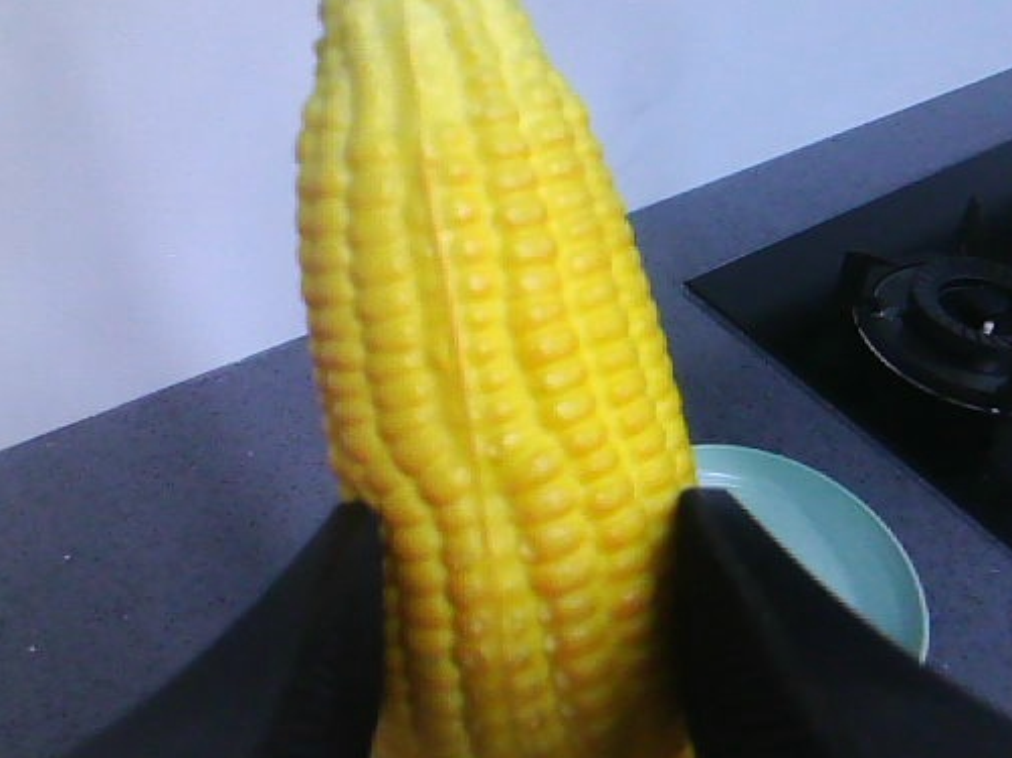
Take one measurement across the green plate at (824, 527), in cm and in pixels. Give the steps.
True span ≈ 14.5 cm
Opposite edges: (724, 444), (926, 613)
Span in pixels = √((926 − 724)² + (613 − 444)²) = 263 px
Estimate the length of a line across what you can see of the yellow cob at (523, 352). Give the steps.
True span ≈ 4.1 cm
Opposite edges: (319, 383), (661, 332)
Span in pixels = √((661 − 319)² + (383 − 332)²) = 346 px
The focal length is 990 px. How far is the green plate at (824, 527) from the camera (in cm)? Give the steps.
Distance = focal length × true span / span in pixels = 990 × 14.5 / 263 = 54.6 cm
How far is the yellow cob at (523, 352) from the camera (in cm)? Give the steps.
Distance = focal length × true span / span in pixels = 990 × 4.1 / 346 = 11.7 cm
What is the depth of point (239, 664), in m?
0.081
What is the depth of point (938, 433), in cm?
65.5
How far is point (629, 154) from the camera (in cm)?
79.3
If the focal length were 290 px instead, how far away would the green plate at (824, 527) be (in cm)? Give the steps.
Distance = focal length × true span / span in pixels = 290 × 14.5 / 263 = 16.0 cm
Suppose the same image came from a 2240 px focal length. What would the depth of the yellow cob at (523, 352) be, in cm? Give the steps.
Distance = focal length × true span / span in pixels = 2240 × 4.1 / 346 = 26.5 cm
